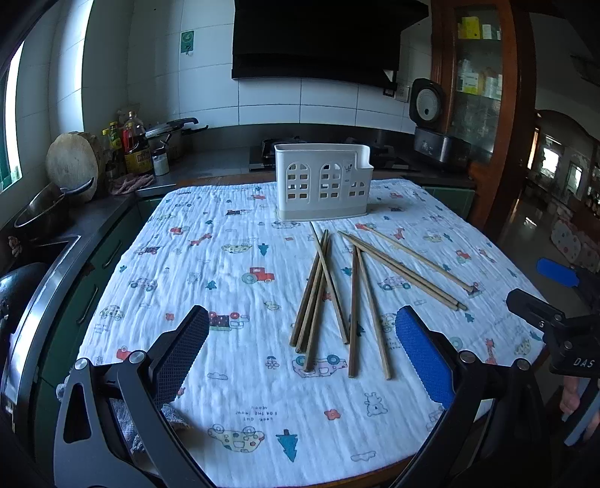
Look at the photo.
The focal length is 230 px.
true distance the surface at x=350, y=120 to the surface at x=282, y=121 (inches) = 15.4
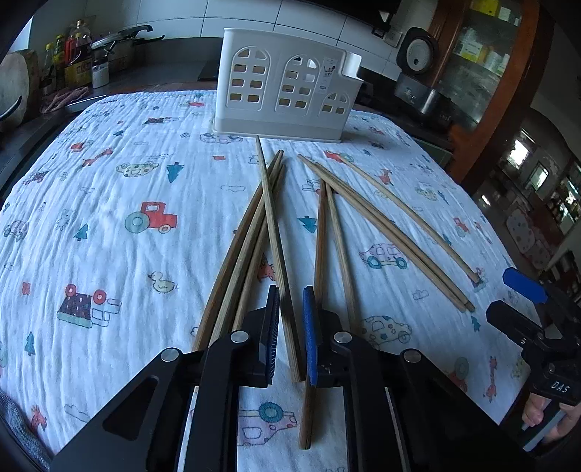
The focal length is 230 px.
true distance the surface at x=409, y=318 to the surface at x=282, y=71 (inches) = 11.2
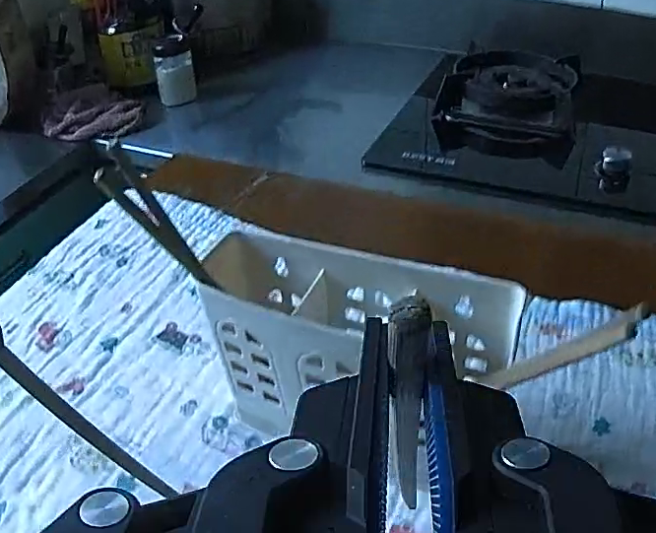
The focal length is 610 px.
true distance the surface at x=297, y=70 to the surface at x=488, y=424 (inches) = 40.4
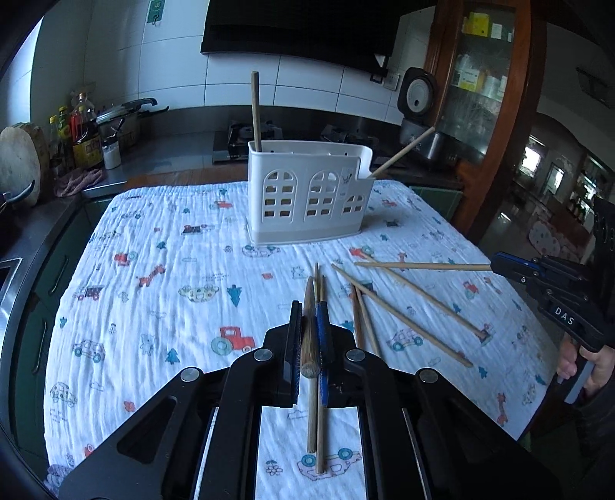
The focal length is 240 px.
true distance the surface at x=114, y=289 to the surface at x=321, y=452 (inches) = 12.2
